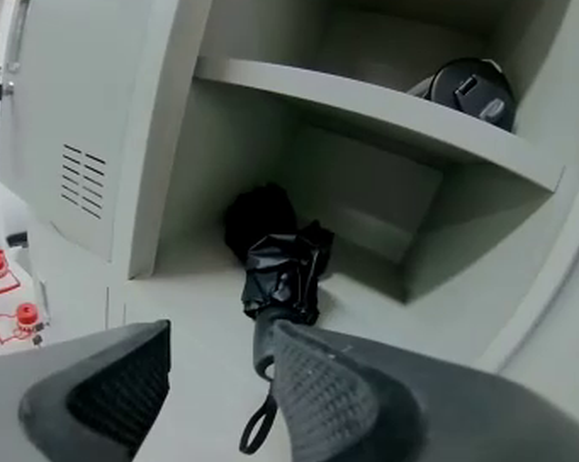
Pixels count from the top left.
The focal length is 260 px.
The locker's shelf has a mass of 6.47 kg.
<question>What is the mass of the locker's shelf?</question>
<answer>6.47 kg</answer>
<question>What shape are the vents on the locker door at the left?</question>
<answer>They are thin, narrow slots.</answer>
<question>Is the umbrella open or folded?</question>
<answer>The umbrella is folded up.</answer>
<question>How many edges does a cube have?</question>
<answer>Twelve edges</answer>
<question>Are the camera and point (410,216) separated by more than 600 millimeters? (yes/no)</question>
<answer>No</answer>
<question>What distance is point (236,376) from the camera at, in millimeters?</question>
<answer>About 180 millimeters</answer>
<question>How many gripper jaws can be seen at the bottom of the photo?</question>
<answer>Two jaws</answer>
